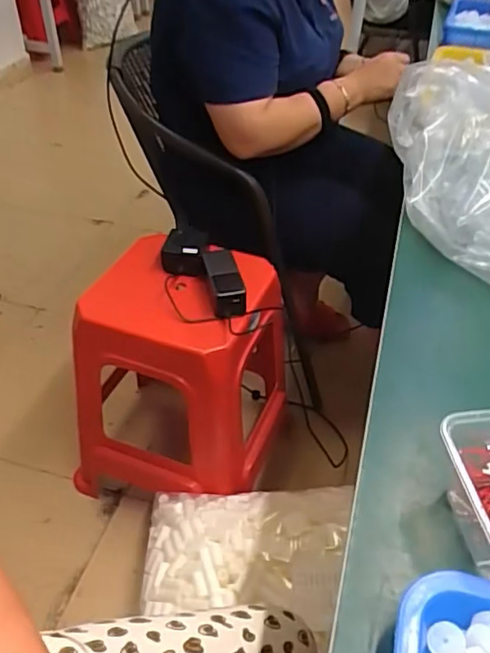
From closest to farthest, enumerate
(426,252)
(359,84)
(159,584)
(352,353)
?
1. (426,252)
2. (159,584)
3. (359,84)
4. (352,353)

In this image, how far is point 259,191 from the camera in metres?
1.183

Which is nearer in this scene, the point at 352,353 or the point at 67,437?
the point at 67,437

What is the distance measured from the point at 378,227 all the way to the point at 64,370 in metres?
0.926

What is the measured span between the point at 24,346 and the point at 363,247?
3.374 feet

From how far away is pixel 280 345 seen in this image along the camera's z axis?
123.0 centimetres

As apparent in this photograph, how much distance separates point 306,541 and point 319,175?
28.79 inches

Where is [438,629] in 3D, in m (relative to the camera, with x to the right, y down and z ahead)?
(0.113, 0.177, 0.335)

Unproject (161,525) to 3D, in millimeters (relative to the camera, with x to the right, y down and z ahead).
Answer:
(-150, 354, 1019)

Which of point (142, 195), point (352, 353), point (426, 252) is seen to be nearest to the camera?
point (426, 252)

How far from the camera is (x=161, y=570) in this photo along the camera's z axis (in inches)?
37.29

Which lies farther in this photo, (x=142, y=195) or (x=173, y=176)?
(x=142, y=195)

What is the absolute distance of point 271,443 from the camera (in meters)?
1.272

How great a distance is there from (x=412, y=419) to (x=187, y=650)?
29.2 cm

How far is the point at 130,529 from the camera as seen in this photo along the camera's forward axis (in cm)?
119.7

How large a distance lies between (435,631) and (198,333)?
0.681 metres

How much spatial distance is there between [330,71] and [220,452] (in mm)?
799

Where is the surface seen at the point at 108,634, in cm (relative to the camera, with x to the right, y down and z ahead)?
(-12.3, 27.9, 51.1)

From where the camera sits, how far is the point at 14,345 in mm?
1708

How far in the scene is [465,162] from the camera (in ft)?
2.307

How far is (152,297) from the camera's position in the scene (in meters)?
1.011

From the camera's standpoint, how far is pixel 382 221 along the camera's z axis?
1.271m

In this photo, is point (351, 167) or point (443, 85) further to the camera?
point (351, 167)
